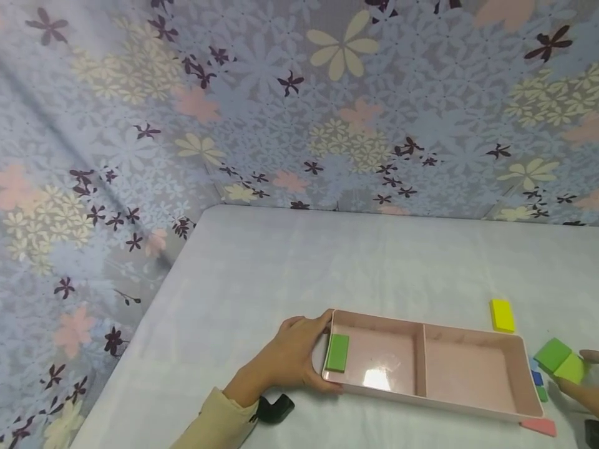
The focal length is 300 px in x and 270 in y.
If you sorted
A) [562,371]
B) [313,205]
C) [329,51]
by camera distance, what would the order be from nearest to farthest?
[329,51], [562,371], [313,205]

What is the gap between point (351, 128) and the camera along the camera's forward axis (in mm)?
494

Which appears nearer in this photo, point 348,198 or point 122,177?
point 122,177

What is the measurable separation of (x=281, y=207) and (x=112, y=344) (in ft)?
1.493

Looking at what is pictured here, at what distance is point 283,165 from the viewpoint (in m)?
0.613

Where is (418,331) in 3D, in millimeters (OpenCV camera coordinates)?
(205, 203, 506)

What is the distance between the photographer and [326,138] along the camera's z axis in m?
0.523

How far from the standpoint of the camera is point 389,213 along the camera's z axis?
2.336 ft

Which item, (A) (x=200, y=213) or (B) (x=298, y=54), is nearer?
(B) (x=298, y=54)

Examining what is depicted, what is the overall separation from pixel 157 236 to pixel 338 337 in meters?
0.465

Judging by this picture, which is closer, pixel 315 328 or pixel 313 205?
pixel 315 328

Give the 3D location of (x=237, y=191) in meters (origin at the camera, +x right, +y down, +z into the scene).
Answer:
(-0.149, -0.088, 0.742)

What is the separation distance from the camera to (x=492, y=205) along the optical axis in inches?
25.17

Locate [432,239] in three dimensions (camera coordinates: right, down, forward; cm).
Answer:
(30.1, 3.7, 66.3)

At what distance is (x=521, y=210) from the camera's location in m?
0.632

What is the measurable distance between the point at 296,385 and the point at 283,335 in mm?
78

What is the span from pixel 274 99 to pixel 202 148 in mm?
222

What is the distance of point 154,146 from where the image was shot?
2.004ft

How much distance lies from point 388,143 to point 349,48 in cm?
18.1

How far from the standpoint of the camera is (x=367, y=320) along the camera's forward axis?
0.519 m

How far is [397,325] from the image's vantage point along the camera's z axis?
0.515 m

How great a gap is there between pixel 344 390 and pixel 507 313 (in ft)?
1.092

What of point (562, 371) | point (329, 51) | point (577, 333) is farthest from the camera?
point (577, 333)
